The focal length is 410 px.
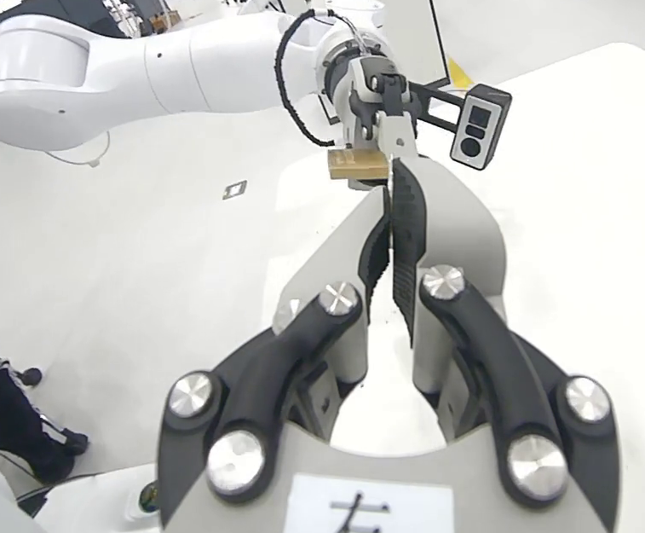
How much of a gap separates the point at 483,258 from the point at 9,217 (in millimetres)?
3950

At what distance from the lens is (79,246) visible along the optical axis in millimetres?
2517

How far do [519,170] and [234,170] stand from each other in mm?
2126

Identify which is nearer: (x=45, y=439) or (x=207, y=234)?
(x=45, y=439)

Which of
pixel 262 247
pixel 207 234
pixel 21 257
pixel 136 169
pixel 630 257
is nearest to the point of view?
pixel 630 257

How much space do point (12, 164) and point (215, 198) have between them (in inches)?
124.74

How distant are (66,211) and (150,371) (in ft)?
6.455

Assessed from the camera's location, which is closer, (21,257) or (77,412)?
(77,412)

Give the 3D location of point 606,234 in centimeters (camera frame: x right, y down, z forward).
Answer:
(25.6, -2.4, 33.8)

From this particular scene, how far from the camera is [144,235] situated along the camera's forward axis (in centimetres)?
229.1

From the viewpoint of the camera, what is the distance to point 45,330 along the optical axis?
203.9 centimetres

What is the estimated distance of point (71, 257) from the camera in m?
2.445

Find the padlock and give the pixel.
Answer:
[354,165]

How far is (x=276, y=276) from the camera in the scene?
0.514 meters

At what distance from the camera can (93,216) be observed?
2765 mm

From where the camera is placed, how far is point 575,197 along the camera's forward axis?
1.244 feet

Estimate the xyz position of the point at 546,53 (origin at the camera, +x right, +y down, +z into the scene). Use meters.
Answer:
(1.277, -1.188, 2.005)

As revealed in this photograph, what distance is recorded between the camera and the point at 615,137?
1.316ft
